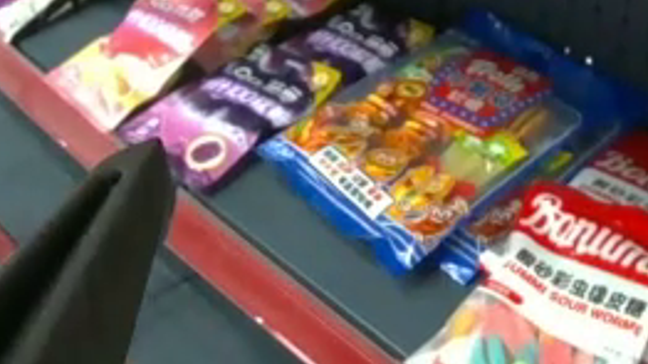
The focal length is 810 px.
Q: Depth check: which is nearer the camera, pixel (176, 290) or pixel (275, 281)?
A: pixel (275, 281)
Q: I'm checking: the candy bags at (441, 122) further than 860 millimeters from the camera?
A: no
Q: What is the depth value of pixel (622, 97)?
A: 590 millimeters
Q: Estimate the true distance between the candy bags at (441, 122) and pixel (525, 92).
A: 70 millimeters
